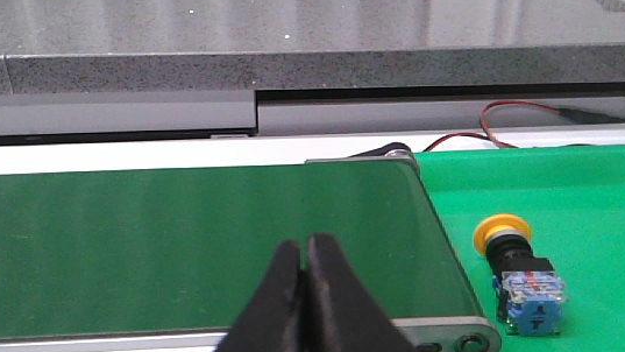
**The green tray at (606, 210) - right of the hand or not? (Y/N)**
Y

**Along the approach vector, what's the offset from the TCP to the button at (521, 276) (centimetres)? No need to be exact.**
The button at (521, 276) lies ahead of the gripper tips, along the gripper axis, by 19 centimetres.

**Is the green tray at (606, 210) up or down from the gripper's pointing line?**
For pointing at the green tray at (606, 210), the required vertical shift in the gripper frame is down.

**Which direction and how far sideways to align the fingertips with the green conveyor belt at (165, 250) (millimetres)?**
Lining my fingers up with the green conveyor belt at (165, 250) takes a sideways move of 78 millimetres left.

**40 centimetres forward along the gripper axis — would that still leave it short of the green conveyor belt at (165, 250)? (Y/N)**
N

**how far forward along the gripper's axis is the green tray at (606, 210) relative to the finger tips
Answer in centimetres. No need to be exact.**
Only counting the approach direction, the green tray at (606, 210) is forward of the fingertip plane by 31 centimetres.

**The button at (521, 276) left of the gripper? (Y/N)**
N

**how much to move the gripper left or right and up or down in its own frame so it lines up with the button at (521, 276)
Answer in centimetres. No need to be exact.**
The in-plane displacement from the gripper axis to the button at (521, 276) amounts to 13 centimetres right and 13 centimetres down.

